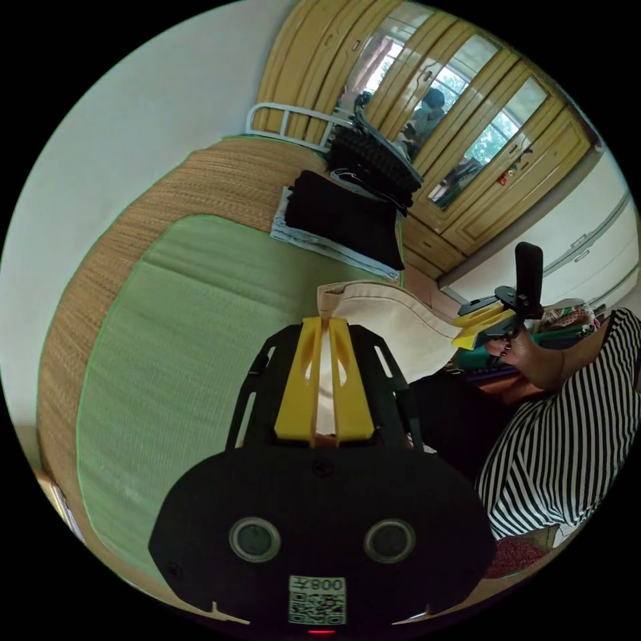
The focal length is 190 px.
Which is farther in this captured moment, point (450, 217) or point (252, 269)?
point (450, 217)

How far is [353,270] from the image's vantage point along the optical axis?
0.607 m

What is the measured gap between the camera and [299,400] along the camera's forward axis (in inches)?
2.90

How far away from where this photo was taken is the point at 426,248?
148.5 cm

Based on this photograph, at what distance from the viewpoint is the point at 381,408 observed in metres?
0.070

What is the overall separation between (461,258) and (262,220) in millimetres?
1807

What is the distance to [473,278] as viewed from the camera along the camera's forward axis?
4.751 feet

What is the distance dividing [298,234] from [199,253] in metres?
0.305

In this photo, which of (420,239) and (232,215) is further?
(420,239)

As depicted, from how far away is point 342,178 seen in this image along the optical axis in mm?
751

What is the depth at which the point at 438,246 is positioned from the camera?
141.8 cm

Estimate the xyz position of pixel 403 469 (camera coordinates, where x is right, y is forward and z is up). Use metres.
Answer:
(0.025, 0.045, -0.044)

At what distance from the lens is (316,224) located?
0.520 meters

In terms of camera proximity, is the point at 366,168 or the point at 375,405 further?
the point at 366,168

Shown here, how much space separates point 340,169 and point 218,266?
0.759 m

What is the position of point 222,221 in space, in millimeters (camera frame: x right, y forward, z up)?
(-338, 508, 351)

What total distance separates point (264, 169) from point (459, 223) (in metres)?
1.443
